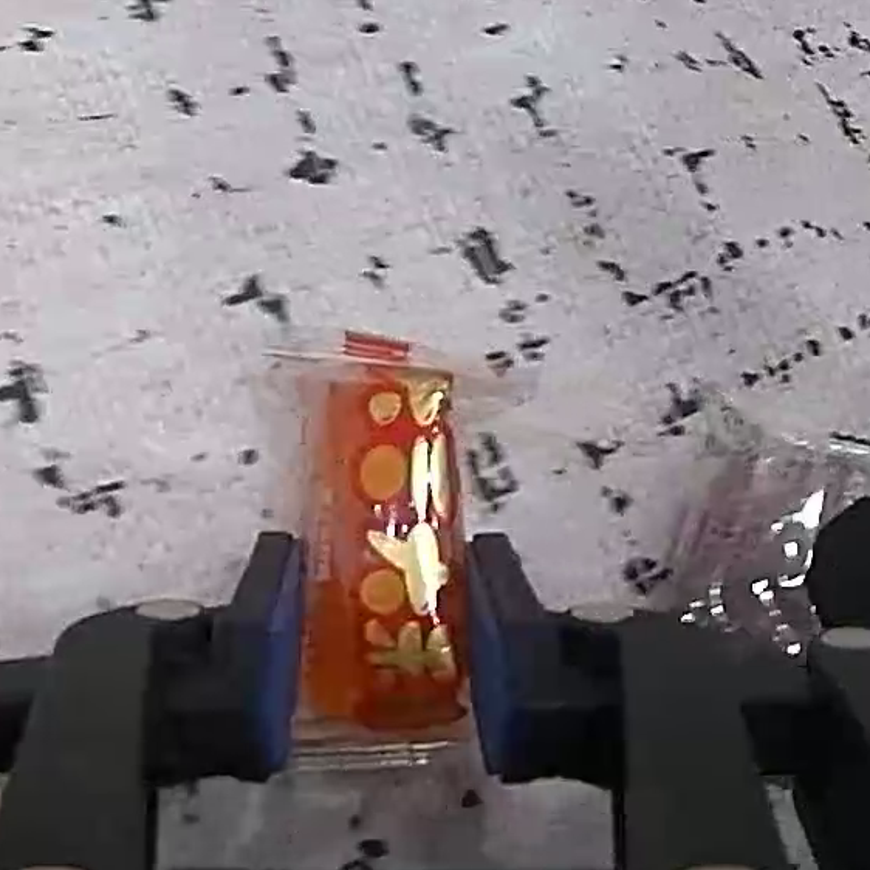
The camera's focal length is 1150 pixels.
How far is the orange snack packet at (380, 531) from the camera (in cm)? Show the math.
Actual size ~ 1.9 cm
Edge pixels: (311, 530), (459, 533)
Apparent size = sqrt((459 - 311)**2 + (533 - 530)**2) = 148 px
Depth = focal length * actual size / apparent size = 1150 * 1.9 / 148 = 14.8 cm
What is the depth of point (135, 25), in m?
0.212
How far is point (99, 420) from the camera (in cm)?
17.5
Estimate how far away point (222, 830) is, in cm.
14.9
